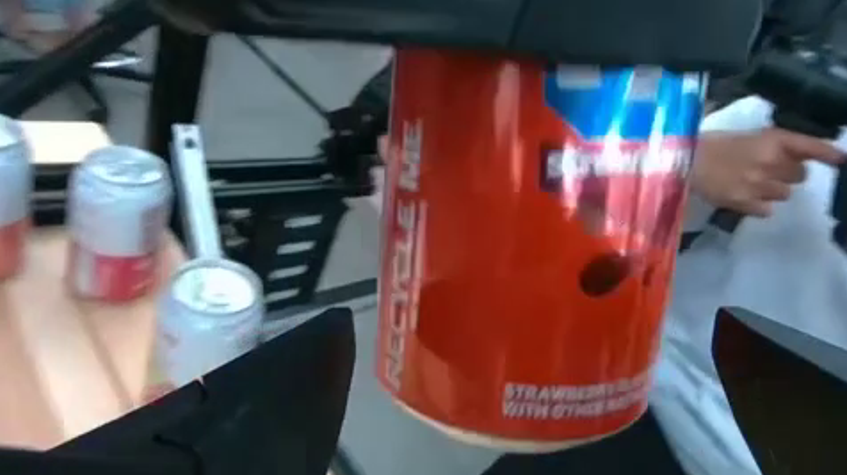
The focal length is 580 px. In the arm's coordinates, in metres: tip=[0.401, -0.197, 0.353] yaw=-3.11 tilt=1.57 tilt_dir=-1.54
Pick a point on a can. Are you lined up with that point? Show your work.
Can: pixel (529, 228)
Going straight down, the gripper lands at: (535, 333)
Gap right in the picture ~ -0.010 m
Gap up in the picture ~ -0.001 m
Picture right, in the arm's axes = (cos(yaw), sin(yaw)) = (cos(-3.11), sin(-3.11)) = (-1.000, -0.032)
Picture up, in the arm's axes = (-sin(yaw), cos(yaw)) = (0.032, -1.000)
Move = gap right * picture right + gap up * picture up = -0.010 * (-1.000, -0.032) + (-0.001) * (0.032, -1.000) = (0.010, 0.001) m
Goal = tip + move = (0.401, -0.197) + (0.010, 0.001) = (0.411, -0.196) m
Length of the move = sqrt(0.010**2 + 0.001**2) = 0.010 m
Lined up (within 0.02 m)? 0.010 < 0.02, so yes
